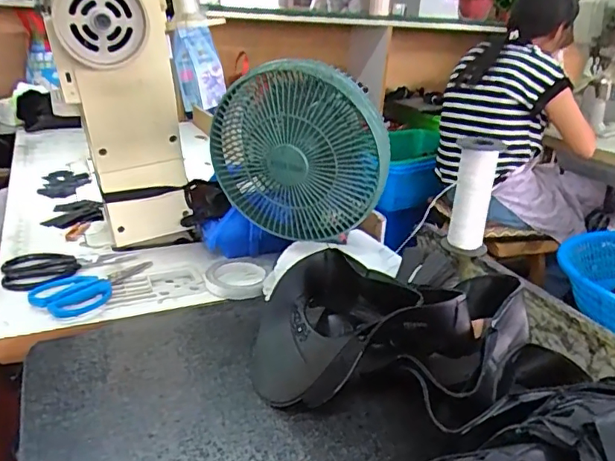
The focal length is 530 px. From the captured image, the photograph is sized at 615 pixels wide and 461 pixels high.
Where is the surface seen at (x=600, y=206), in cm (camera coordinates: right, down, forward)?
(107.7, -8.9, 195.8)

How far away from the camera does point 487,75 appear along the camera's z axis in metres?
1.669

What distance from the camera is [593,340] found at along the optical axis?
55.5 centimetres

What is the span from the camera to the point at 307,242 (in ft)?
2.453

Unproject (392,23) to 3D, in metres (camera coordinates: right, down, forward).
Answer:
(0.373, -0.915, 2.350)

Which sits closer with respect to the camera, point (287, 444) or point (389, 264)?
point (287, 444)

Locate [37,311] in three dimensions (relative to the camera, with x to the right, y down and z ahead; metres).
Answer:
(-0.354, 0.107, 0.698)

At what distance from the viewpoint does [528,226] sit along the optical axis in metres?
1.739

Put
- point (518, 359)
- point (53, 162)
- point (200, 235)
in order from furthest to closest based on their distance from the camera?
point (53, 162)
point (200, 235)
point (518, 359)

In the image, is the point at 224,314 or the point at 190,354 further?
the point at 224,314

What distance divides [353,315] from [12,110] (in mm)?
1605

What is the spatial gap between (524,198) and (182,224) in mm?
1217

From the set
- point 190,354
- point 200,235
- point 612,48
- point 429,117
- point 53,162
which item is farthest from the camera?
point 429,117

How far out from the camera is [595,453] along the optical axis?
276 millimetres

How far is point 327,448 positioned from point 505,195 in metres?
1.385

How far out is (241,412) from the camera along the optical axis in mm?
521

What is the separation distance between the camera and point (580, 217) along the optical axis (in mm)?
1837

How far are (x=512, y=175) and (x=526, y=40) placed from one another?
466 millimetres

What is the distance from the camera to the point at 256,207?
0.789 metres

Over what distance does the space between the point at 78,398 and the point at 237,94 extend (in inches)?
15.96

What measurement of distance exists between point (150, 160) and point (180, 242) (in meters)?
0.154

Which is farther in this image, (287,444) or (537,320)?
(537,320)

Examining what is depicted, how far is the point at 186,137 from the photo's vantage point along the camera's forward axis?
5.450 ft
